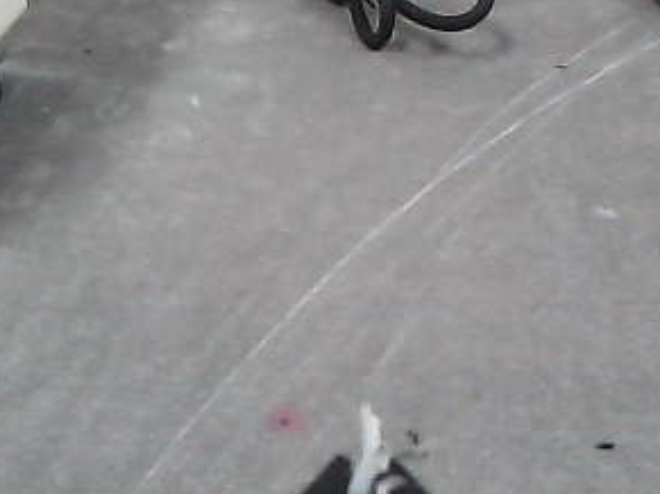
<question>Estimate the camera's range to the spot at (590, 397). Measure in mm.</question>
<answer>294 millimetres</answer>
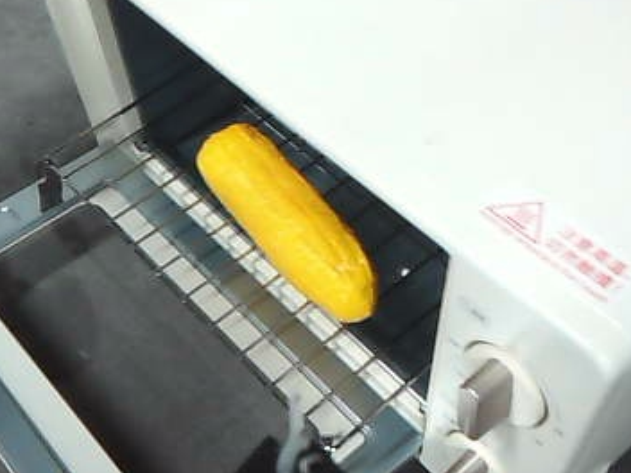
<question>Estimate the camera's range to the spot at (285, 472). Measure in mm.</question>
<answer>110 millimetres</answer>
